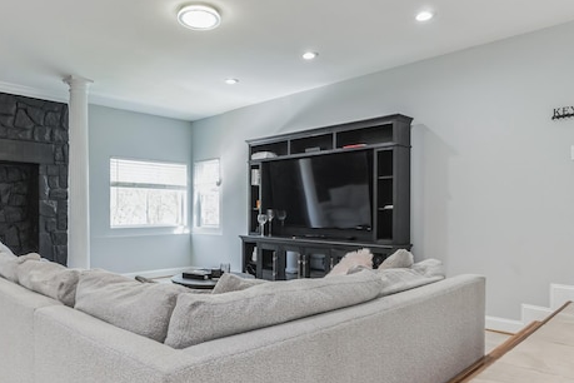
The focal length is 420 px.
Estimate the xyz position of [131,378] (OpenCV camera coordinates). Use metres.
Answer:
(-0.40, 0.49, 1.06)

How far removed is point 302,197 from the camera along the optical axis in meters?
5.19

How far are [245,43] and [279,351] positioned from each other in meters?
3.22

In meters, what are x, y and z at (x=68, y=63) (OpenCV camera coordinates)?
(-2.24, -1.31, 4.21)

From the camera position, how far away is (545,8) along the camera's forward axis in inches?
134

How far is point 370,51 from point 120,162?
3.90 metres

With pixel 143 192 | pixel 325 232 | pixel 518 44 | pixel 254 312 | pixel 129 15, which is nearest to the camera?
pixel 254 312

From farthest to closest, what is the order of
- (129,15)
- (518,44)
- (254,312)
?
(518,44), (129,15), (254,312)

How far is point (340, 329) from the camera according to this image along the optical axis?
1462mm

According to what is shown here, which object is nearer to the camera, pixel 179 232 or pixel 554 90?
pixel 554 90

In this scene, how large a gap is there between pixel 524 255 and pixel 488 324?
70cm

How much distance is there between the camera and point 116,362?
112cm

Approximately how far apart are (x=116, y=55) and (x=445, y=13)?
2.96m

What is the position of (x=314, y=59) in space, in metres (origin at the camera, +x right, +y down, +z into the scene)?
(0.27, -1.33, 4.35)

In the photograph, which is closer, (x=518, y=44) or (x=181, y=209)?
(x=518, y=44)

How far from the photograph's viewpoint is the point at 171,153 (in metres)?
6.80

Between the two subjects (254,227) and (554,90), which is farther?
(254,227)

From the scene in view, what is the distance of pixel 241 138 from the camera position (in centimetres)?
628

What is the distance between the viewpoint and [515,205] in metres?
3.84

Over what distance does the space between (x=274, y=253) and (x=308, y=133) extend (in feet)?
4.94

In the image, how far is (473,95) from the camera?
4108 millimetres

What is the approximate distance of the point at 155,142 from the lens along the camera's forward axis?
6.55 m

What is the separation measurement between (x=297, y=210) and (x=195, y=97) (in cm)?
204
